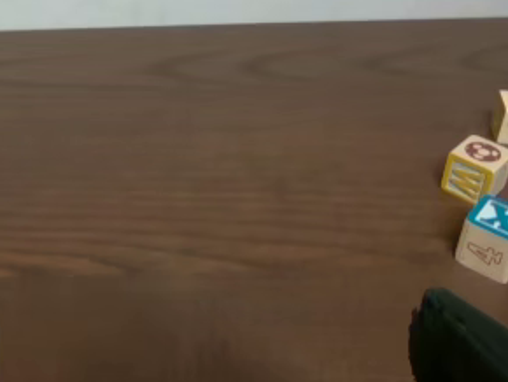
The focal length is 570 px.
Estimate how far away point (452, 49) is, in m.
0.55
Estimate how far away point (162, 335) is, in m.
0.28
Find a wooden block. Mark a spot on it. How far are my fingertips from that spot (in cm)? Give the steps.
Where the fingertips would meet: at (198, 316), depth ~ 9.5 cm
Wooden block: at (477, 165), depth ~ 34.5 cm
Forward = object depth - fingertip depth = 34.5 - 9.5 = 25.0 cm
Right of the fingertips ~ 16.7 cm
Down from the fingertips ~ -0.3 cm
Total distance = sqrt(forward**2 + right**2 + down**2) = sqrt(25.0**2 + 16.7**2 + (-0.3)**2) = 30.1 cm
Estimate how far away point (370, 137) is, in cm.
42.6
